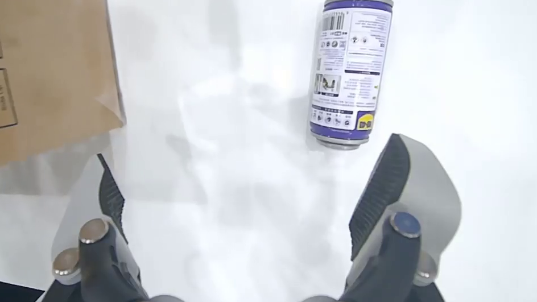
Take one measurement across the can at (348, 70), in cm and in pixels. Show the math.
True size ~ 4.4 cm
Opposite edges: (315, 65), (381, 76)
Size in pixels = sqrt((381 - 315)**2 + (76 - 65)**2) = 67 px
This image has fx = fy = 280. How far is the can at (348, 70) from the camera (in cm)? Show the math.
Distance = focal length * true size / size in pixels = 280 * 4.4 / 67 = 18.4 cm
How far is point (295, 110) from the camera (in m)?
0.234
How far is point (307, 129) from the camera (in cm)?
23.6
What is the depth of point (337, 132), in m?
0.189
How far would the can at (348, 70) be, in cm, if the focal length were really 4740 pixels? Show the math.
Distance = focal length * true size / size in pixels = 4740 * 4.4 / 67 = 311.3 cm
